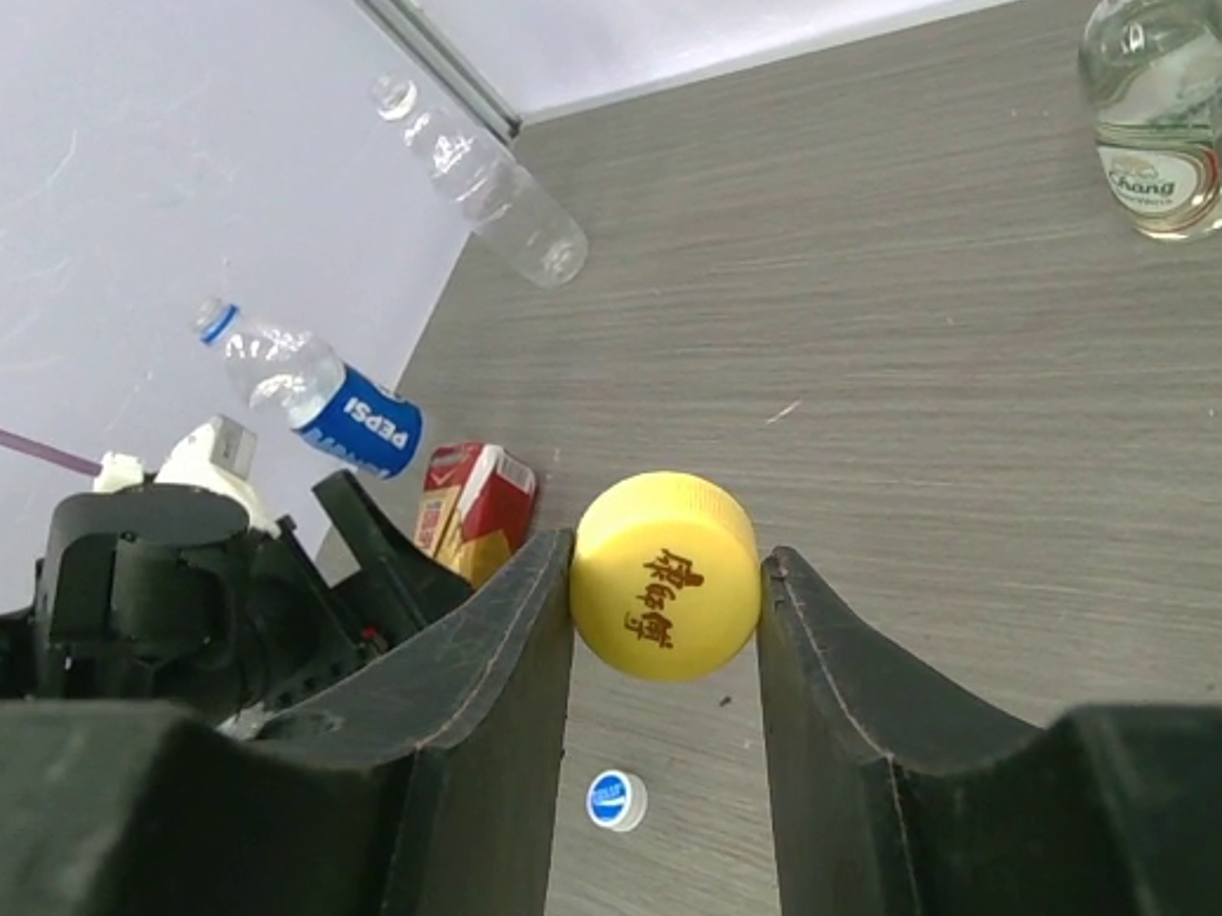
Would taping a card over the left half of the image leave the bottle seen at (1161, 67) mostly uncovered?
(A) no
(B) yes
B
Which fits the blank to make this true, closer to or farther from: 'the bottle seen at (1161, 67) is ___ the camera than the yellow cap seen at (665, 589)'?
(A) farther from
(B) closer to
A
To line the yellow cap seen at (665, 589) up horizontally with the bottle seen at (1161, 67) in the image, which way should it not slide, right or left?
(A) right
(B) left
B
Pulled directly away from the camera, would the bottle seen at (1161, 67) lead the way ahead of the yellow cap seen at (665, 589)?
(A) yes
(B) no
A
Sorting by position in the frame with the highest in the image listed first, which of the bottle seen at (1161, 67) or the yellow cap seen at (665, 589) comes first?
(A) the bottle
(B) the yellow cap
A
